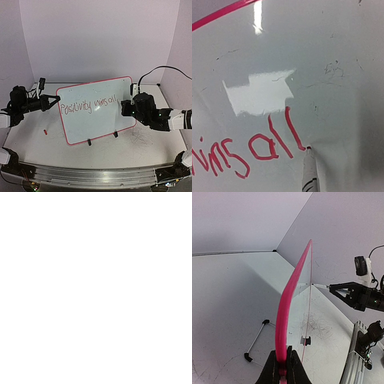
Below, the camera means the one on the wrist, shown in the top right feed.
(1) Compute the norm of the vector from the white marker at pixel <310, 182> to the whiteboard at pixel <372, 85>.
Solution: Approximately 0.078 metres.
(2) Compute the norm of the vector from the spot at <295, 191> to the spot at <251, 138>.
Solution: Approximately 0.060 metres.
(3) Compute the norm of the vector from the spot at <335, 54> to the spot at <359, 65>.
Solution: Approximately 0.018 metres.
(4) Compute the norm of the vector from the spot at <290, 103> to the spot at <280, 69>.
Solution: Approximately 0.026 metres.
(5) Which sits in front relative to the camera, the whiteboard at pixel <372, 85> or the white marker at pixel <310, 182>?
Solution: The white marker.
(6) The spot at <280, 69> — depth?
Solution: Approximately 0.138 metres.
